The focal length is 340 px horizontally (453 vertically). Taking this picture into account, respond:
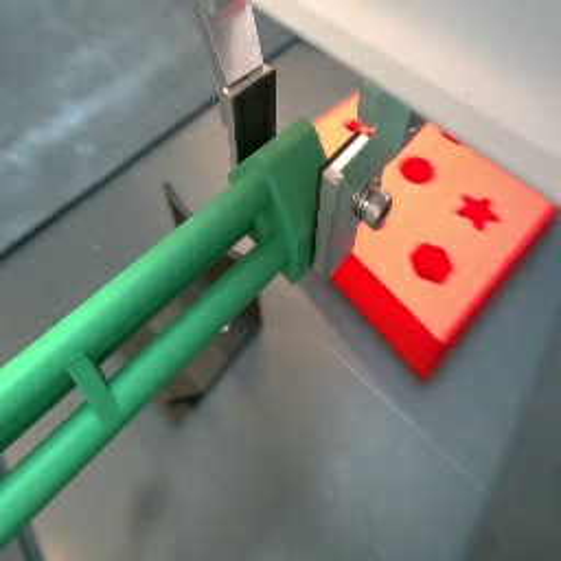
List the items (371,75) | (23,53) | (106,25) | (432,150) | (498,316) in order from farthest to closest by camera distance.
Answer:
1. (106,25)
2. (23,53)
3. (432,150)
4. (498,316)
5. (371,75)

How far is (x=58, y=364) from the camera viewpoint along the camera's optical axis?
97 mm

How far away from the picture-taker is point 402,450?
0.27 metres

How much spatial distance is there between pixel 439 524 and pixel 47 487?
24.7 centimetres

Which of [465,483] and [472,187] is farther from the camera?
[472,187]

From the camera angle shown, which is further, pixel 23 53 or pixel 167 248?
pixel 23 53

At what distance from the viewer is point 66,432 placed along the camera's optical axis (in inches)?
4.07

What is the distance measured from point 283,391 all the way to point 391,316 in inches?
4.13

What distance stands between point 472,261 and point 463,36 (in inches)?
10.45

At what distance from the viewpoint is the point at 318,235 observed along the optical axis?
12.9 centimetres

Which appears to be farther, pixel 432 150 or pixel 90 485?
pixel 432 150

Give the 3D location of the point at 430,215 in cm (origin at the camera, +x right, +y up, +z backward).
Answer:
(14.6, 4.5, -31.7)

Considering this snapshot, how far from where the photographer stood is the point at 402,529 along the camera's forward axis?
0.24 meters

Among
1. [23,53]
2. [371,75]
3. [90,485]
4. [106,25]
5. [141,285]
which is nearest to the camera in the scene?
[371,75]

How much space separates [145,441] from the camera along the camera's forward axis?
0.944 feet

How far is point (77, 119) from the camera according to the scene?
451mm

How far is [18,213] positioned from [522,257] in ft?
1.84

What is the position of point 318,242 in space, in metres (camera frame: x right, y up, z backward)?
(0.017, 0.011, -0.131)

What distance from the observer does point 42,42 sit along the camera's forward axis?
0.44 m

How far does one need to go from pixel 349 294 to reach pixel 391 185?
0.09 metres

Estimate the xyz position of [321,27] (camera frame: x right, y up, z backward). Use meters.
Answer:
(0.011, 0.046, -0.082)

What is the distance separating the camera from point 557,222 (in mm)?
366

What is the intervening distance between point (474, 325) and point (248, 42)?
0.941ft
